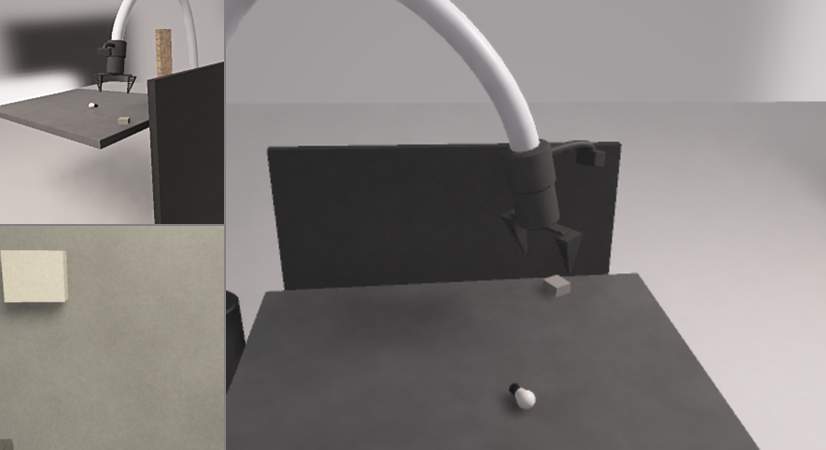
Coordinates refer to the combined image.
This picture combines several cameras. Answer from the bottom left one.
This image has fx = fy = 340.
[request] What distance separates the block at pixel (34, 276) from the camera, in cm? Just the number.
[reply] 20.6
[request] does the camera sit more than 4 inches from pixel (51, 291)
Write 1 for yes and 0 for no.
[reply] 1
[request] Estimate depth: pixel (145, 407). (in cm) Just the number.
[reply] 24.4
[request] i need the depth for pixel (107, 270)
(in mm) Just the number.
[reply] 222
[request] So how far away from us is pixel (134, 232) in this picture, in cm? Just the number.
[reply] 21.7
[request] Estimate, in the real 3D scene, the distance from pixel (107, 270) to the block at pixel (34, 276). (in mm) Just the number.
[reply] 46
